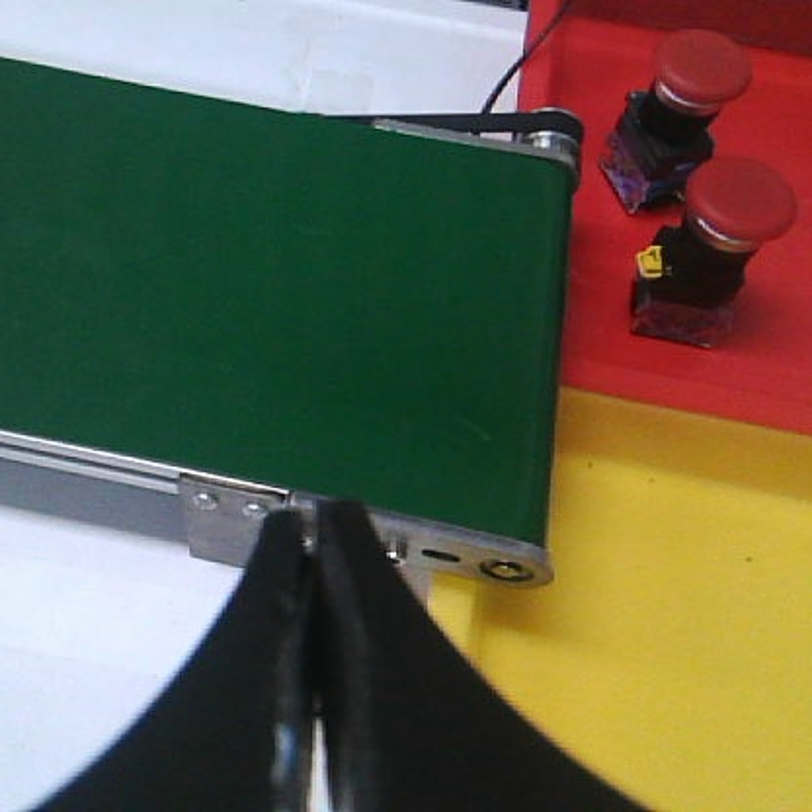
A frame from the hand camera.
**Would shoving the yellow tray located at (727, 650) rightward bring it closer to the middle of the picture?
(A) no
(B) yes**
(A) no

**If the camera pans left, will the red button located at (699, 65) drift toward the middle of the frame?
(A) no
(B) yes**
(A) no

